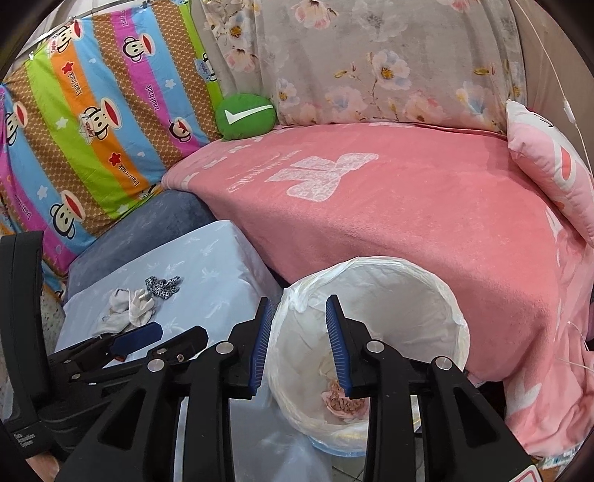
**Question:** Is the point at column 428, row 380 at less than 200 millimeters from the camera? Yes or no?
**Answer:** yes

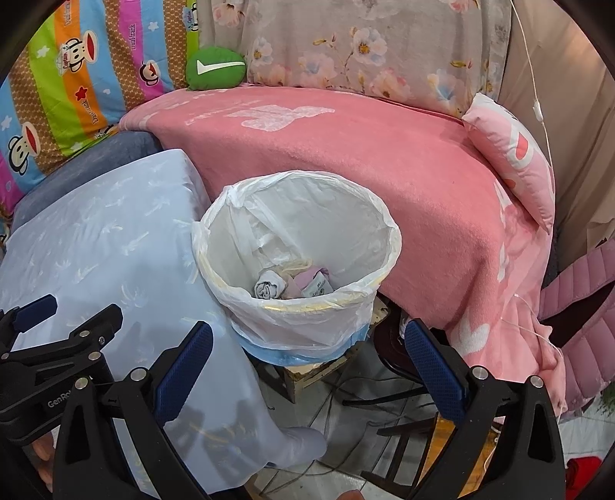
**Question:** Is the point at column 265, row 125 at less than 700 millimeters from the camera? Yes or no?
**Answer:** yes

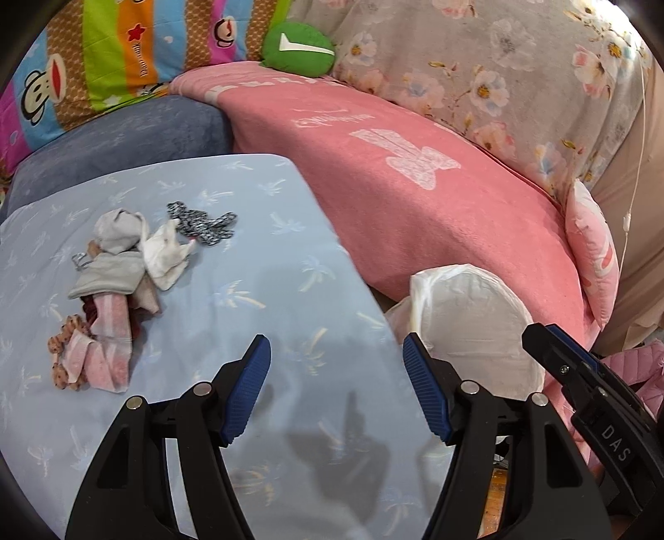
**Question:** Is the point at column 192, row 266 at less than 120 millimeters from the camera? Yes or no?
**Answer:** no

